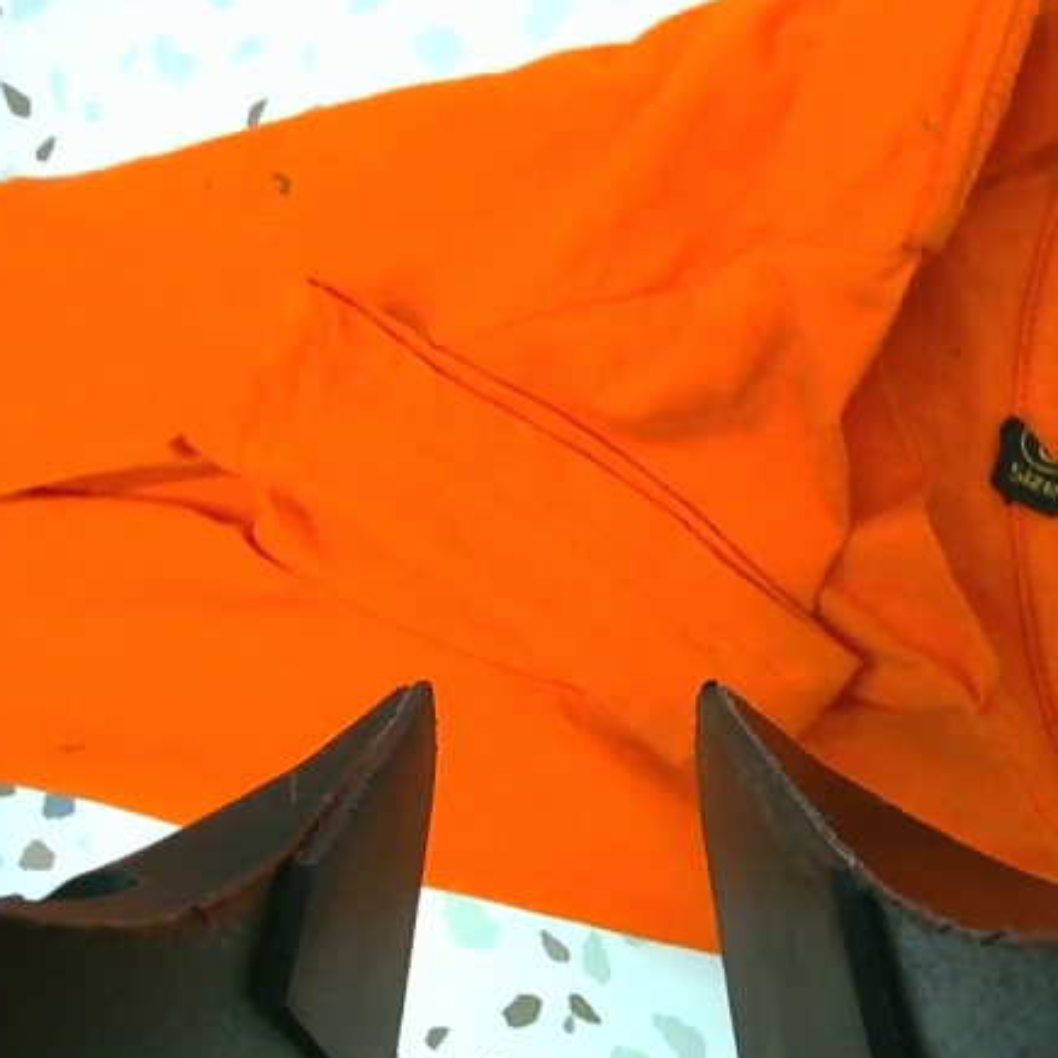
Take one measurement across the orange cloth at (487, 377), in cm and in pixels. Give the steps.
Physical span ≈ 21.1 cm
Edge pixels: (486, 79), (489, 897)
Span in pixels = √((489 − 486)² + (897 − 79)²) = 818 px
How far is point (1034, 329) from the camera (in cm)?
19.3
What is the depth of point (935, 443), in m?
0.201
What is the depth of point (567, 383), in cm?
22.1
